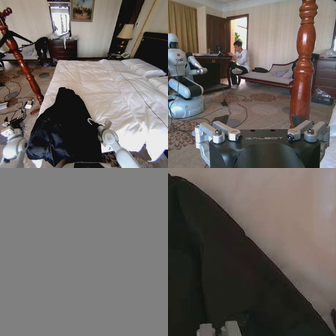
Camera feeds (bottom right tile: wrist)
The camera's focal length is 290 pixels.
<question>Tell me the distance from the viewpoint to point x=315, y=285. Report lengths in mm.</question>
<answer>232mm</answer>
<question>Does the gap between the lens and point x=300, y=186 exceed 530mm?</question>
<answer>no</answer>
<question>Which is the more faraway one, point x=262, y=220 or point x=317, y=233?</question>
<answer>point x=262, y=220</answer>
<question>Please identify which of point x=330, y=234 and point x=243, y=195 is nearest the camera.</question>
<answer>point x=330, y=234</answer>
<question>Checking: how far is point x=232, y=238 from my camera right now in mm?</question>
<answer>272mm</answer>
